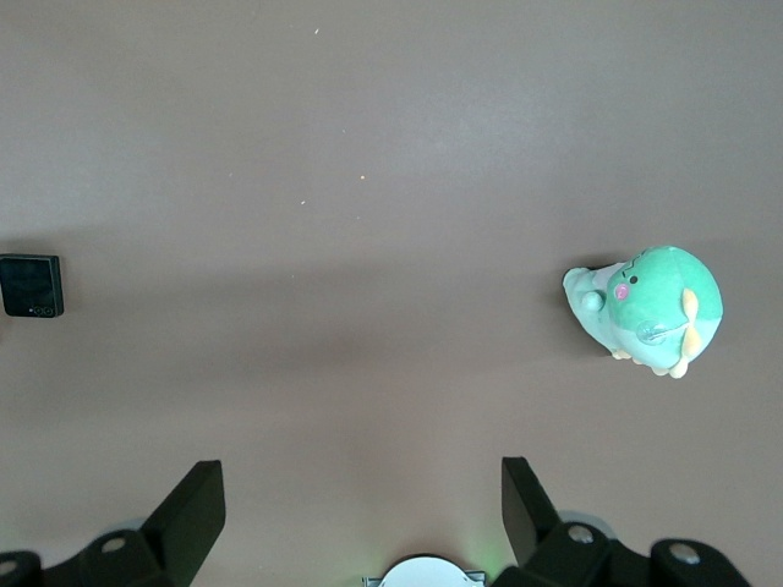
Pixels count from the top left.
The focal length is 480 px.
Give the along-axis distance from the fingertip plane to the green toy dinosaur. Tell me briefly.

0.297 m forward.

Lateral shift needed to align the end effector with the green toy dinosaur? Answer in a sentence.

I'd say 0.263 m right.

